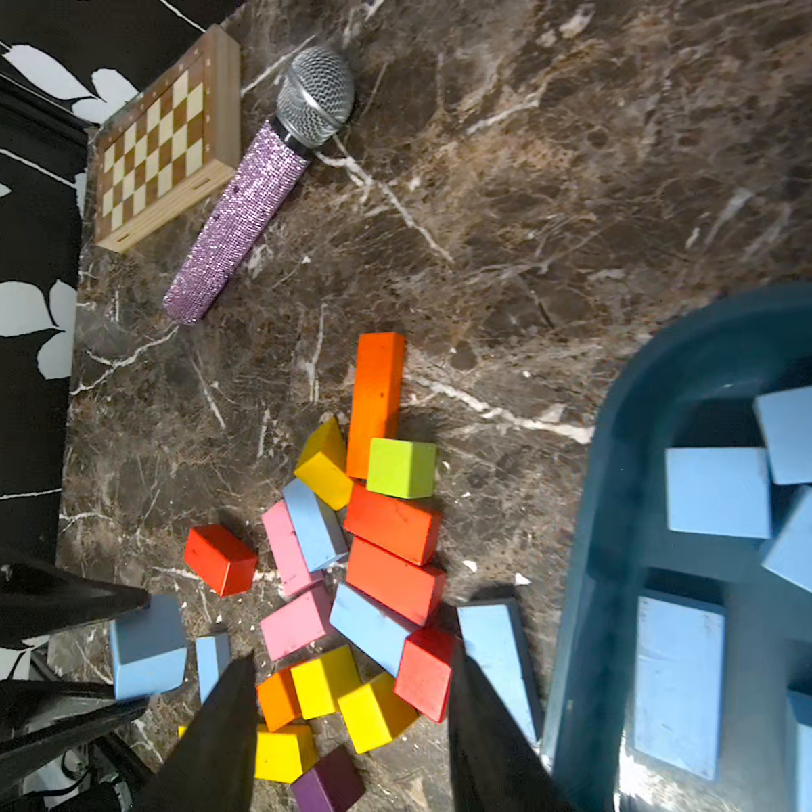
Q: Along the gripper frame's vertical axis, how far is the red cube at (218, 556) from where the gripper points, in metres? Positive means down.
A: 0.164
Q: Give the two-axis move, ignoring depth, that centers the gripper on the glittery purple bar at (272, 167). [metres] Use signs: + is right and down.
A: (-0.058, -0.092)
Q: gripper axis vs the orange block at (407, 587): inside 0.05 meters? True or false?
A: false
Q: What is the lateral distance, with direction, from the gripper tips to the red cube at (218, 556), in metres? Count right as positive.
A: -0.102
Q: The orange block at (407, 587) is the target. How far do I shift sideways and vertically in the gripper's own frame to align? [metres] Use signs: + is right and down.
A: (0.035, 0.114)
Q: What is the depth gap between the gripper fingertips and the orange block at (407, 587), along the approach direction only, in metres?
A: 0.135
